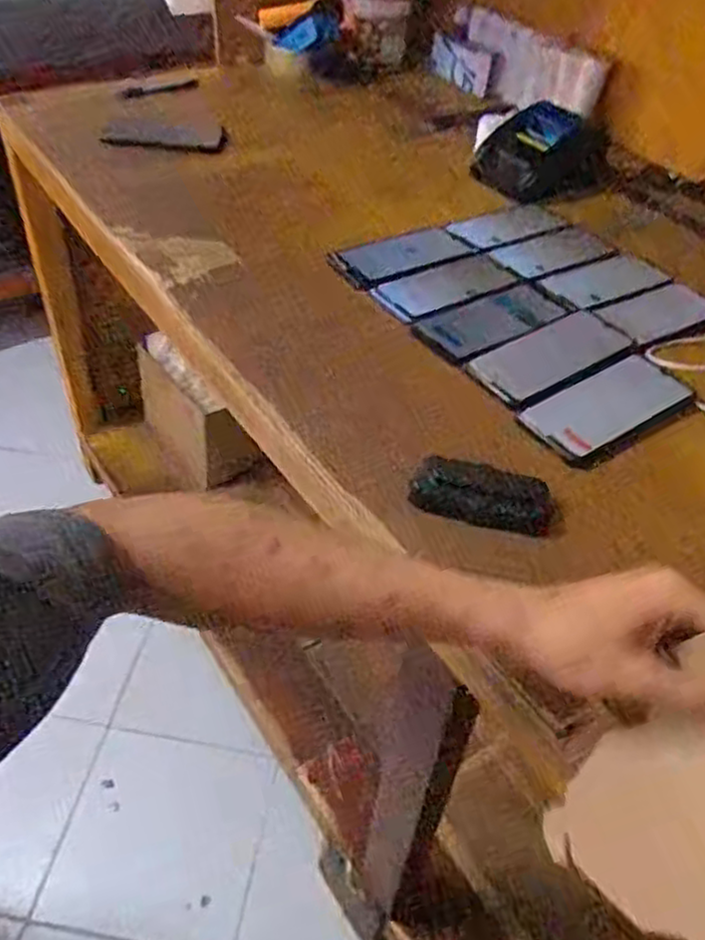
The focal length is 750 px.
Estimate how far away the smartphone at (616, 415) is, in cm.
68.3
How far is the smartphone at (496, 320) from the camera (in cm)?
78.0
